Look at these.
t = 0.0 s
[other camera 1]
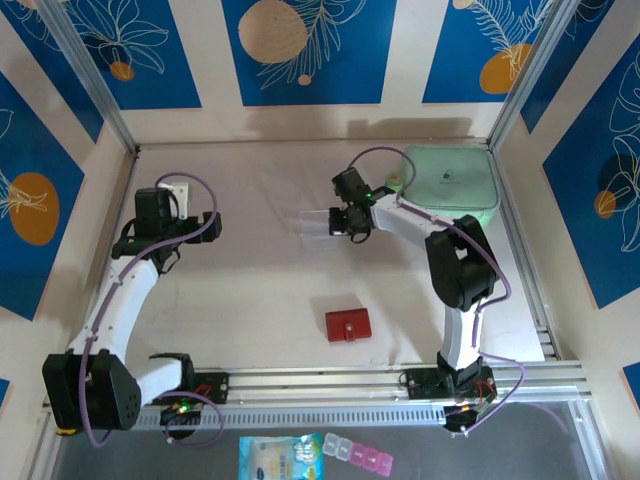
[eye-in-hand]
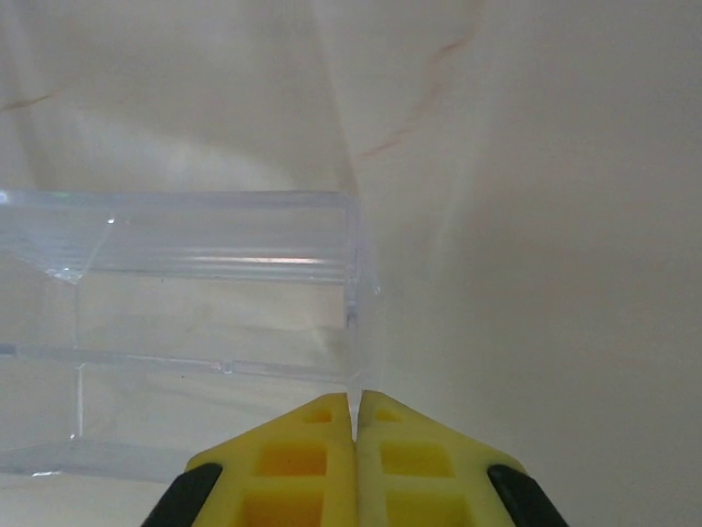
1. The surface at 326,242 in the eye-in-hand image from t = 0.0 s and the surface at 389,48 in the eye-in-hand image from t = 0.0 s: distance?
Approx. 0.064 metres
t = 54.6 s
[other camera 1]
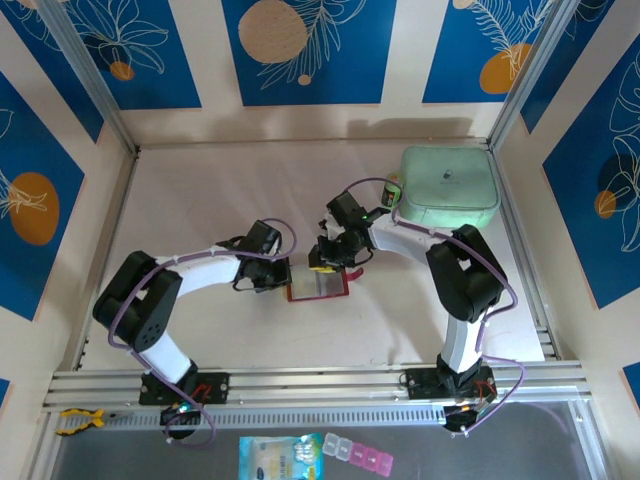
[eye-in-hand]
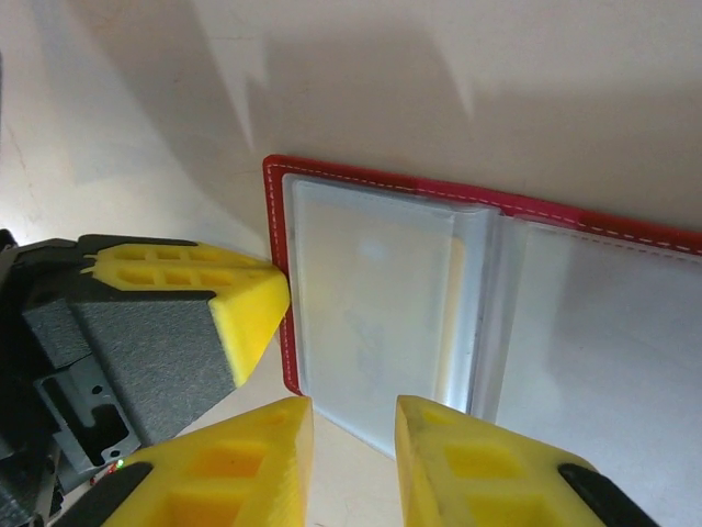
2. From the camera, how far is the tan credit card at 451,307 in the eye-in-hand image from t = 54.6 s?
Approx. 0.111 metres
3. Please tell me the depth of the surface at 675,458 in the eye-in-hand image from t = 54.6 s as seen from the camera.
Approx. 0.097 metres
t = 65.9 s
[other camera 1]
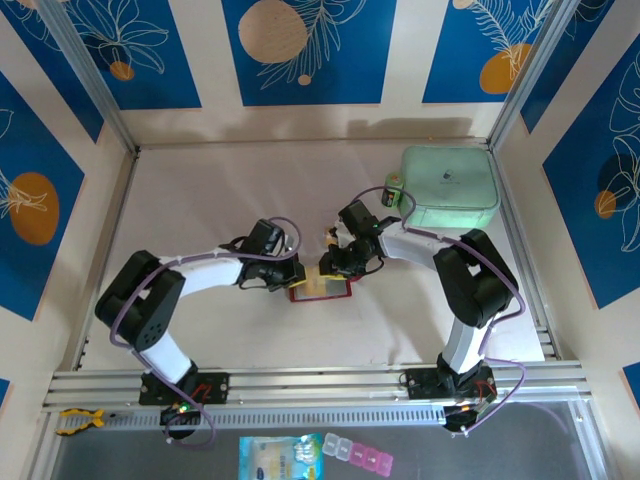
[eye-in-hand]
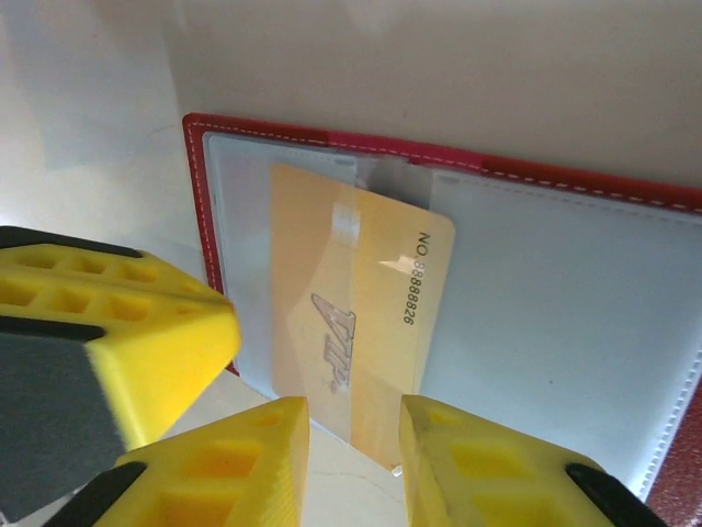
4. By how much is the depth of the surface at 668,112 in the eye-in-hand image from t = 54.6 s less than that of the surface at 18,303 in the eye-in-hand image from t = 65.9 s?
0.020 metres
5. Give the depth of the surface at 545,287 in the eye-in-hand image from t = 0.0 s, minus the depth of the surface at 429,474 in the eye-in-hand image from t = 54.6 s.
0.066 metres
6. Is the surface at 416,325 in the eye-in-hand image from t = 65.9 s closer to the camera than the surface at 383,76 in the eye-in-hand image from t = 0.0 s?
Yes
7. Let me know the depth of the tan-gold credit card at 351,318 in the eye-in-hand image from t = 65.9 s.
Approx. 0.120 metres
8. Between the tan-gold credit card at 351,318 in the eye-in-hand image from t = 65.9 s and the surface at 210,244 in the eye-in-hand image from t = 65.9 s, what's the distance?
Approx. 0.065 metres
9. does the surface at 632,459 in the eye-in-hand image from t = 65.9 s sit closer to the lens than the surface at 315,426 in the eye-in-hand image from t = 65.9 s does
Yes
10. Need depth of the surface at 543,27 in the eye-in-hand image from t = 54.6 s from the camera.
Approx. 0.086 metres
